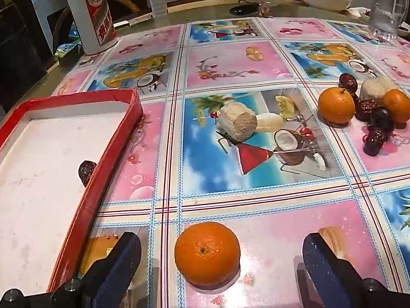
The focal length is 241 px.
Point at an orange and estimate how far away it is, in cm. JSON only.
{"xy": [207, 253], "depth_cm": 11.5}
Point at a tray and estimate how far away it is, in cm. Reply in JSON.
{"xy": [29, 109], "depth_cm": 24.4}
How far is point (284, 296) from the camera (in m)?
0.124
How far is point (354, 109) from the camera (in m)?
0.194
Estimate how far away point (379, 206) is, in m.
0.153
